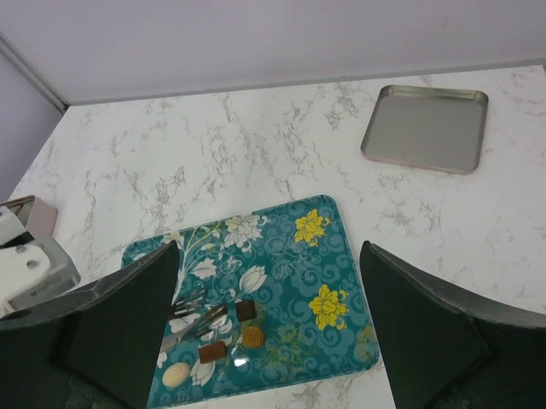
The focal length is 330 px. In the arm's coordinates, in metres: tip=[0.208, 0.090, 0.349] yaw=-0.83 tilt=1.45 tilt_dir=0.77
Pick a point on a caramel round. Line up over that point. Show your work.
Caramel round: at (252, 334)
Where the gripper would land: (335, 362)
Gap right in the image: about -0.105 m
Gap up in the image: about 0.038 m
Image right, in the arm's axes = (cos(yaw), sin(yaw)) = (cos(-0.83), sin(-0.83)) = (0.675, -0.738)
Image up, in the arm's axes = (-sin(yaw), cos(yaw)) = (0.738, 0.675)
Move = gap right * image right + gap up * image up = -0.105 * (0.675, -0.738) + 0.038 * (0.738, 0.675) = (-0.043, 0.103) m
Target = tip + move = (0.208, 0.090) + (-0.043, 0.103) = (0.165, 0.193) m
Distance to move = sqrt((-0.043)^2 + 0.103^2) = 0.112 m
Lined up before the move (within 0.02 m)? 0.112 >= 0.02, so no
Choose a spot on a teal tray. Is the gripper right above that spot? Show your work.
Teal tray: at (283, 256)
Where the gripper would land: (335, 362)
Gap right in the image: about -0.062 m
Gap up in the image: about 0.154 m
Image right, in the arm's axes = (cos(yaw), sin(yaw)) = (cos(-0.83), sin(-0.83)) = (0.675, -0.738)
Image up, in the arm's axes = (-sin(yaw), cos(yaw)) = (0.738, 0.675)
Move = gap right * image right + gap up * image up = -0.062 * (0.675, -0.738) + 0.154 * (0.738, 0.675) = (0.072, 0.150) m
Target = tip + move = (0.208, 0.090) + (0.072, 0.150) = (0.280, 0.240) m
Distance to move = sqrt(0.072^2 + 0.150^2) = 0.166 m
Lined up (within 0.02 m)? 0.166 >= 0.02, so no
